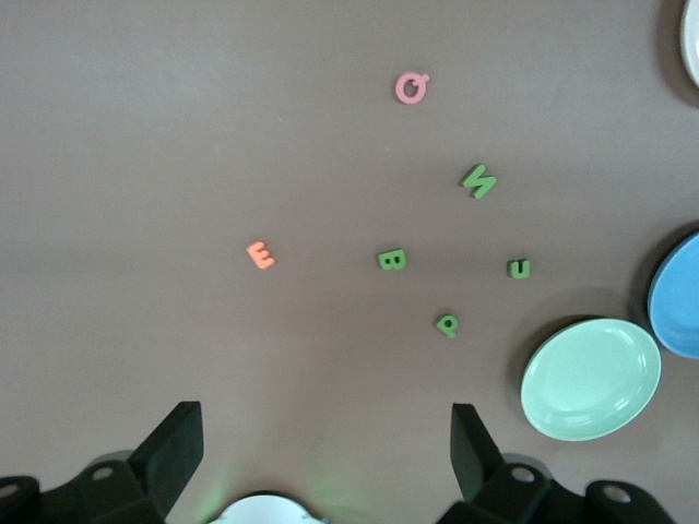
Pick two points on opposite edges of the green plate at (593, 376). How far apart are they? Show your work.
Real size: about 20.2 cm
Edges: (524, 412), (657, 346)
Apparent size = sqrt((657 - 524)^2 + (412 - 346)^2) = 148 px
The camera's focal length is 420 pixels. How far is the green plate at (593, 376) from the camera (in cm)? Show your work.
Depth = focal length * real size / apparent size = 420 * 20.2 / 148 = 57.3 cm
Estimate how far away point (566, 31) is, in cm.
46.4
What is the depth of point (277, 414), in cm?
60.7
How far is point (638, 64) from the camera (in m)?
0.480
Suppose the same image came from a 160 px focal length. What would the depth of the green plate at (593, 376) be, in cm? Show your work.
Depth = focal length * real size / apparent size = 160 * 20.2 / 148 = 21.8 cm
